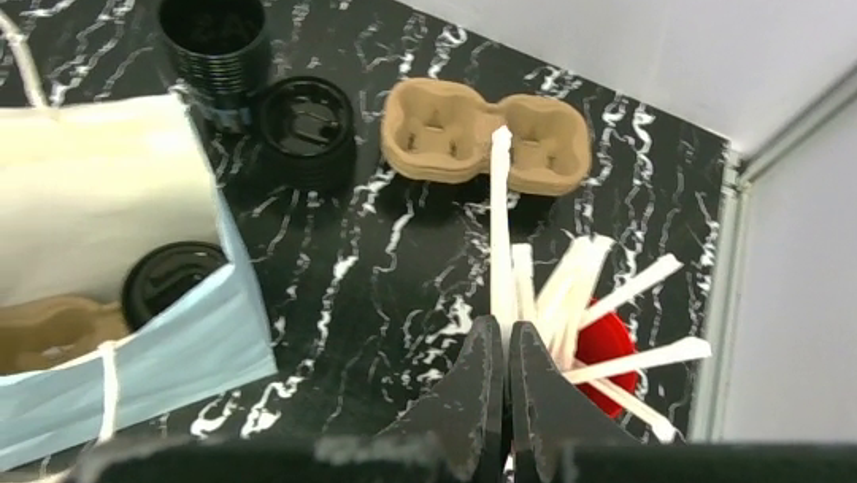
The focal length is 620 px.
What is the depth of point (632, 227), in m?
0.72
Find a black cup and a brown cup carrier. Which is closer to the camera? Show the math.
Black cup: at (213, 24), depth ≈ 57.6 cm
Brown cup carrier: at (438, 124), depth ≈ 66.7 cm
Comparison: 57.6 < 66.7
Closer: black cup
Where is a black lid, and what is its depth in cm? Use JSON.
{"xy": [175, 267], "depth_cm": 44.5}
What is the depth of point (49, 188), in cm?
38.8
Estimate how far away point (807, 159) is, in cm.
71.5
